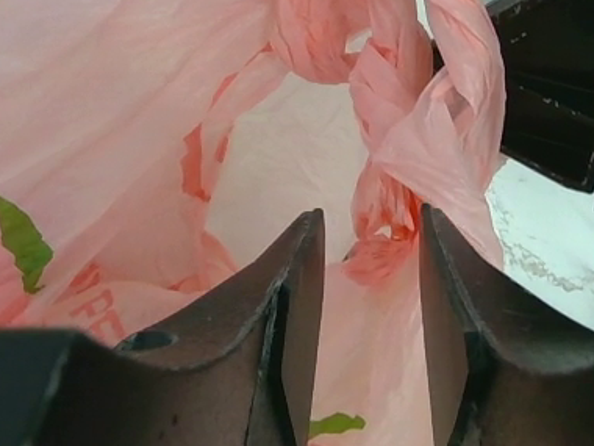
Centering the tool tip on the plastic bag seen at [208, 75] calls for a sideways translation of 2 in to the left.
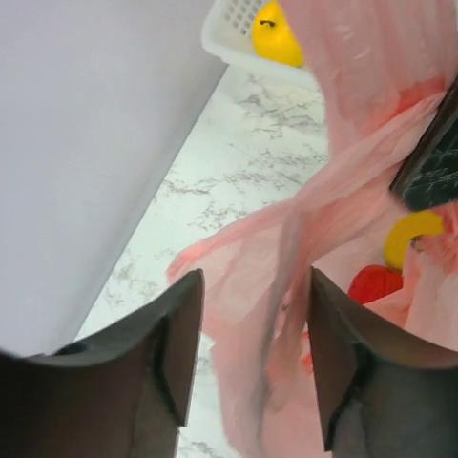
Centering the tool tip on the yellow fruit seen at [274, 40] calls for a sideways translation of 1 in to the right.
